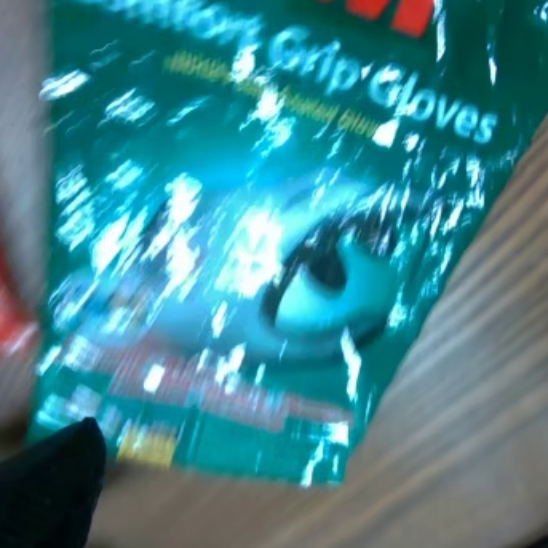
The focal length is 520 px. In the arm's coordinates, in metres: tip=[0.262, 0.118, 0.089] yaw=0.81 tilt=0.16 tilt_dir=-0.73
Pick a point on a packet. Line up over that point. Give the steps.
Packet: at (299, 114)
Where the gripper would land: (353, 218)
Offset right in the picture ≈ -0.015 m
Offset up in the picture ≈ 0.034 m
Picture right, in the arm's axes = (cos(yaw), sin(yaw)) = (cos(0.81), sin(0.81)) = (0.689, 0.724)
Picture up, in the arm's axes = (-sin(yaw), cos(yaw)) = (-0.724, 0.689)
Move = offset right × picture right + offset up × picture up = -0.015 × (0.689, 0.724) + 0.034 × (-0.724, 0.689) = (-0.035, 0.013) m
Target = tip + move = (0.262, 0.118) + (-0.035, 0.013) = (0.227, 0.131) m
Distance to move = √((-0.035)² + 0.013²) = 0.037 m
Lined up to begin with (within 0.02 m)? 0.037 ≥ 0.02, so no
